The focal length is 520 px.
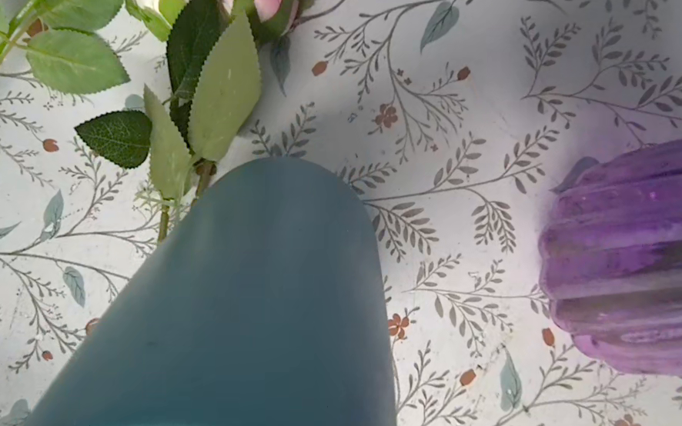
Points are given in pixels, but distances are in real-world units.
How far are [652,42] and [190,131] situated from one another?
0.268m

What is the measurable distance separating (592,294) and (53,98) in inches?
12.48

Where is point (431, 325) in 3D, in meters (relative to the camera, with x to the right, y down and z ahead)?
(0.052, 0.060, 0.287)

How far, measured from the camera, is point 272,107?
1.031 ft

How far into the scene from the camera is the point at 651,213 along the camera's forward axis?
7.30 inches

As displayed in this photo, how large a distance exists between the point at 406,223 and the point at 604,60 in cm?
14.7

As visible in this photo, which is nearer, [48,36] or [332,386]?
[332,386]

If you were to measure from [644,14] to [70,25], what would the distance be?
33.5 cm

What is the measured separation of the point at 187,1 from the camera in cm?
28.8

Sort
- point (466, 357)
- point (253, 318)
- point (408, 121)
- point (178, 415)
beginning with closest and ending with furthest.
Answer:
point (178, 415) → point (253, 318) → point (466, 357) → point (408, 121)

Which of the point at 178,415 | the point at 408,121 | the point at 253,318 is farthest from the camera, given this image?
the point at 408,121

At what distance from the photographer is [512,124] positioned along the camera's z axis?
29.8 cm

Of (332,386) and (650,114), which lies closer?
(332,386)

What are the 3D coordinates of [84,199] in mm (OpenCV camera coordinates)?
(-148, -6, 319)

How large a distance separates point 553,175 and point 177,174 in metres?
0.210

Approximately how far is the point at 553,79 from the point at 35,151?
0.307 metres

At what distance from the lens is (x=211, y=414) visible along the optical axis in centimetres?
7.5

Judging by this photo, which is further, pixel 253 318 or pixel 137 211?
pixel 137 211

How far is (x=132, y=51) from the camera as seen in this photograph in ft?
1.079

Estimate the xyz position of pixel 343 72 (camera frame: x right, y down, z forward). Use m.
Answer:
(0.003, -0.076, 0.312)

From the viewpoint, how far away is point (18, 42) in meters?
0.311

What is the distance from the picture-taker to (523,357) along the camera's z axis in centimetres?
27.9

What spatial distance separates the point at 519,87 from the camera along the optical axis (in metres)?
0.301
